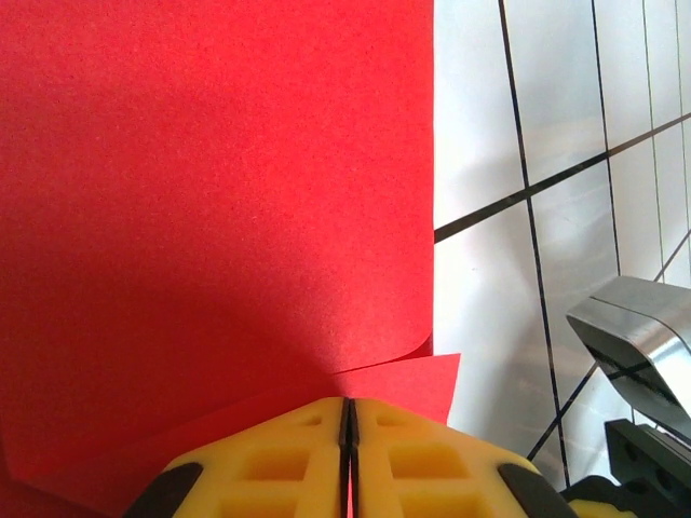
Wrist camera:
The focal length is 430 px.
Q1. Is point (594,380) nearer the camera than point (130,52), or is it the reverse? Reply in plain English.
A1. From the camera's viewpoint, the closer of point (594,380) and point (130,52) is point (130,52).

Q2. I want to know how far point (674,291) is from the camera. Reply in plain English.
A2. In camera coordinates, point (674,291) has a depth of 11.7 centimeters.

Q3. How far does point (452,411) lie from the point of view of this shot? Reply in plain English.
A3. From where the picture was taken, point (452,411) is about 13.2 centimeters away.

